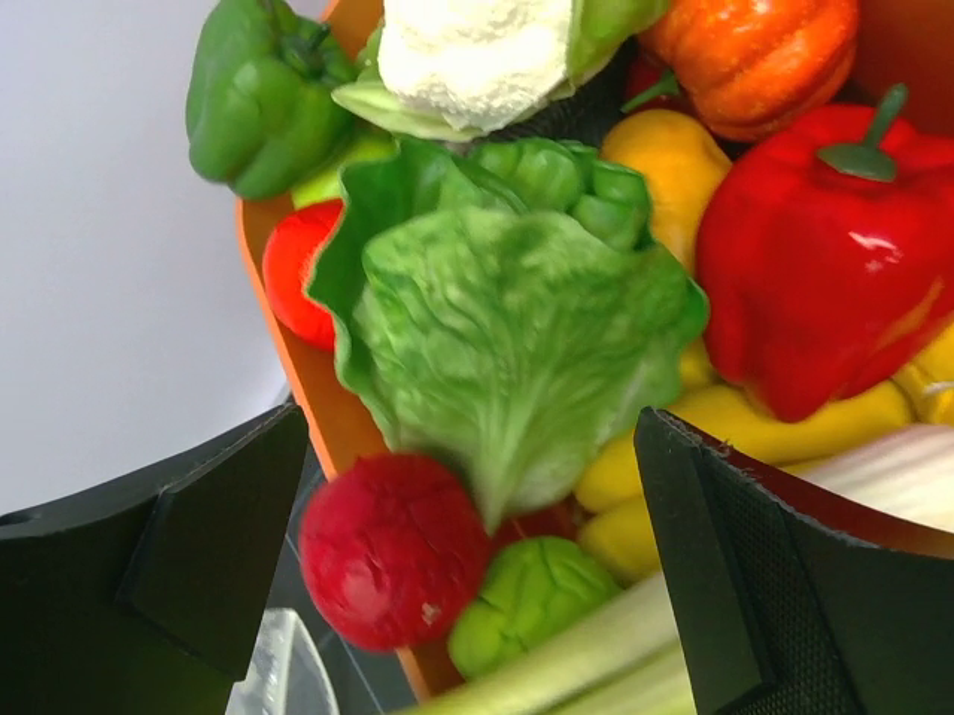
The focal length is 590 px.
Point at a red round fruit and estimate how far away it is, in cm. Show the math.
Position in the image: (392, 539)
Opposite edges: (351, 469), (436, 638)
Apparent size = sqrt((436 - 351)**2 + (638 - 469)**2) = 189 px
Actual size ~ 6.4 cm
Distance = focal length * actual size / apparent size = 590 * 6.4 / 189 = 20.0 cm
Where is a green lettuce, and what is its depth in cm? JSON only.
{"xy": [512, 334], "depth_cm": 17.7}
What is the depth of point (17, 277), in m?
0.36
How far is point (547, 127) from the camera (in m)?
0.25
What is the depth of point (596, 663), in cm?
17.2
